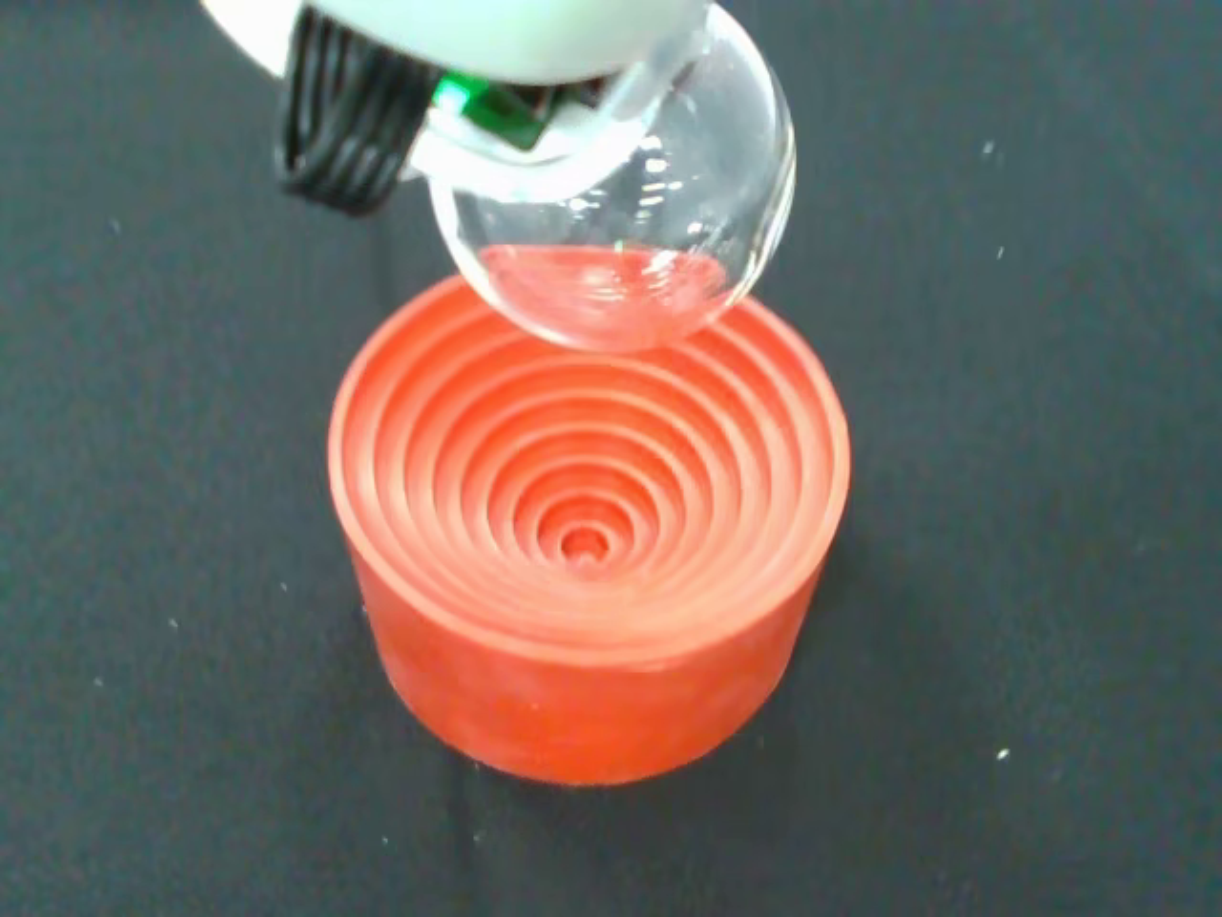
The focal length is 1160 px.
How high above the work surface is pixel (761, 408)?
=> 4.4 centimeters
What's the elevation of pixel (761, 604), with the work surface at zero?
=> 4.8 centimeters
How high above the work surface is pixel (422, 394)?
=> 4.5 centimeters
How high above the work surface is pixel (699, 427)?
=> 3.5 centimeters
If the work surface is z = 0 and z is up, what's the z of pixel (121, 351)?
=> 0.0 centimeters
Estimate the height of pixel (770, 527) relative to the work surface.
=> 4.4 centimeters
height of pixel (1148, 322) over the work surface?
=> 0.0 centimeters
